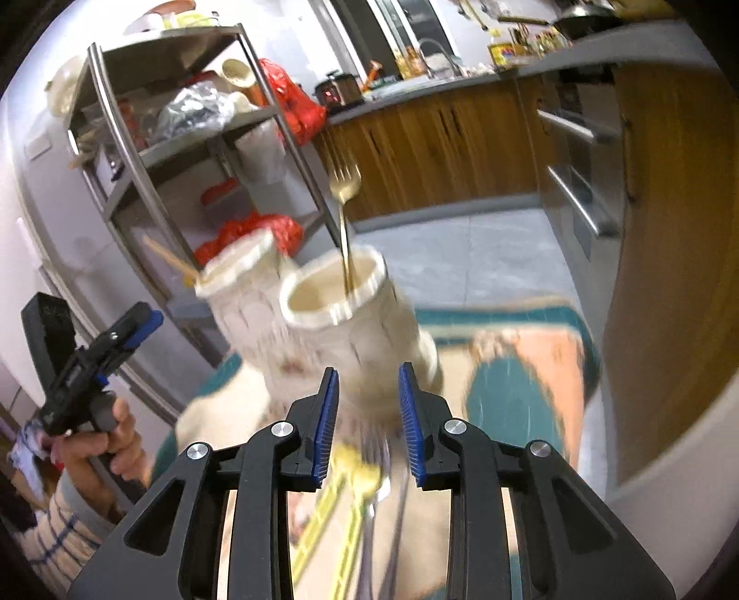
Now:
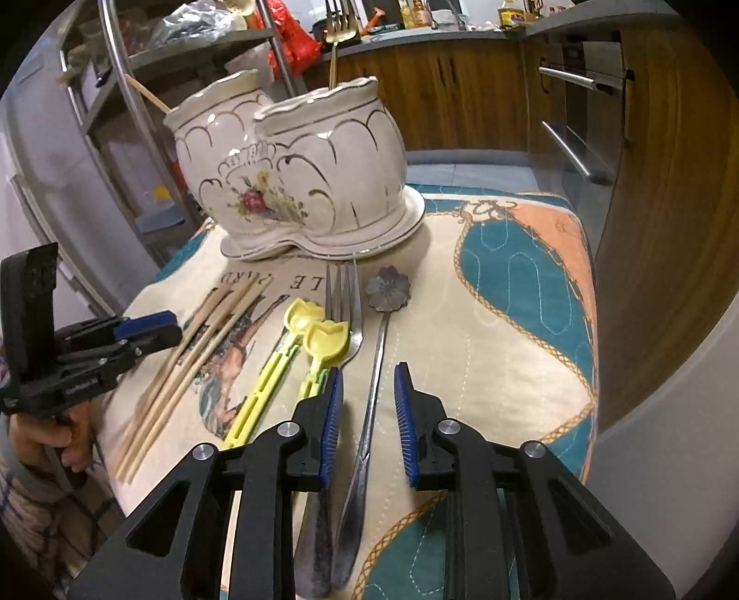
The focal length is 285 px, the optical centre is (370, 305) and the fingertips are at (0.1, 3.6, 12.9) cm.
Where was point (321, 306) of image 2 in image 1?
[358, 450]
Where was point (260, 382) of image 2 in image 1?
[319, 508]
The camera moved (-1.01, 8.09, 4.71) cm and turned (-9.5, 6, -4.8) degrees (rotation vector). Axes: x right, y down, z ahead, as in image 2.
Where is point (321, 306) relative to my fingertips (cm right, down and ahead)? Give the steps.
Same point in image 1: (358, 450)
Lens distortion: too large to triangulate
Depth: about 18.2 cm
Right of the camera = (x - centre x) * depth / focal length = (321 - 370) * 18.2 / 285 = -3.1 cm
Down from the camera = (y - centre y) * depth / focal length = (306 - 305) * 18.2 / 285 = 0.1 cm
From the fingertips = (right, down, depth) - fingertips = (-3.1, 0.1, 18.2) - (0.1, 3.6, 12.9) = (-3.2, -3.5, 5.3) cm
Is that point where the fingertips would close? no
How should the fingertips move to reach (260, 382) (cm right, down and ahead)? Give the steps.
Same point in image 1: (319, 508)
Lens distortion: too large to triangulate
Depth: about 14.2 cm
Right of the camera: about -5.9 cm
Down from the camera: about 4.2 cm
From the fingertips = (right, down, depth) - fingertips = (-5.9, 4.2, 14.2) - (0.1, 3.6, 12.9) = (-6.0, 0.6, 1.3) cm
Is that point where the fingertips would close? no
